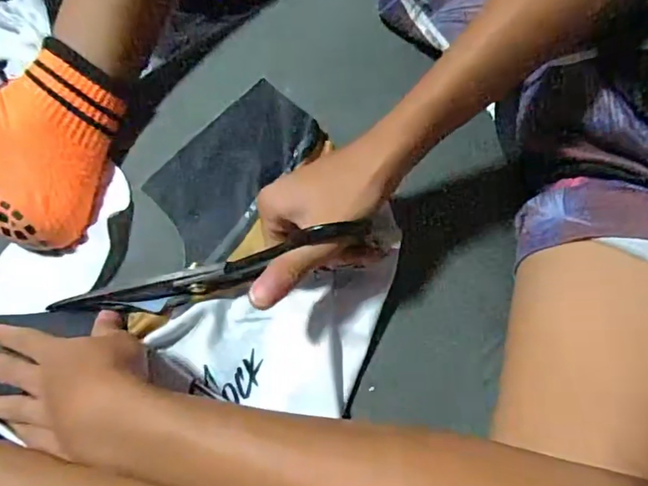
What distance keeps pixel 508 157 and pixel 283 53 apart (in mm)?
210

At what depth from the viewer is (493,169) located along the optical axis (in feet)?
1.28

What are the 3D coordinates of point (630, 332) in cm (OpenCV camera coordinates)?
(19.7, 5.8, 32.3)

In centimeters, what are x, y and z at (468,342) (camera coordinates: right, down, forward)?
(10.7, 7.4, 37.2)

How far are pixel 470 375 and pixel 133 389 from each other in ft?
0.76

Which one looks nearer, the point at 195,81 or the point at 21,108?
the point at 21,108

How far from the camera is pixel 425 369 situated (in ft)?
1.21

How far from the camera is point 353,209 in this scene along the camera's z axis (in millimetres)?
301

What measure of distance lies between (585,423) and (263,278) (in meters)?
0.22

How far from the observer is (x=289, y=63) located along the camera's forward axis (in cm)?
44.2

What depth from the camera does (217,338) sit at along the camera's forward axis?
1.199 ft

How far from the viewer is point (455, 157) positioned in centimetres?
39.5

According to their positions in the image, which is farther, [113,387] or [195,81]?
[195,81]

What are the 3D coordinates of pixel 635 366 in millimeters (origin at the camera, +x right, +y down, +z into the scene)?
(196, 78, 315)

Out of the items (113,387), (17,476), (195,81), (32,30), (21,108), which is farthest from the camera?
(32,30)

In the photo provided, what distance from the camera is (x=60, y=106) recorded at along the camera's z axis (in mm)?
365

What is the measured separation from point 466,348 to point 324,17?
1.001 feet

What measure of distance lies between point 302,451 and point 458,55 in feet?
0.77

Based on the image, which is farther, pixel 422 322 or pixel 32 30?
pixel 32 30

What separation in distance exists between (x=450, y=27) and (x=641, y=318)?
0.869 feet

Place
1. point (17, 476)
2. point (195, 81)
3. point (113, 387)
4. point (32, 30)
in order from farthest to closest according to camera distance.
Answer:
point (32, 30) > point (195, 81) > point (17, 476) > point (113, 387)

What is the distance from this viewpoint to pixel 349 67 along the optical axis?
0.45 metres

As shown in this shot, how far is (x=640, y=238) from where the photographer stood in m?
0.32
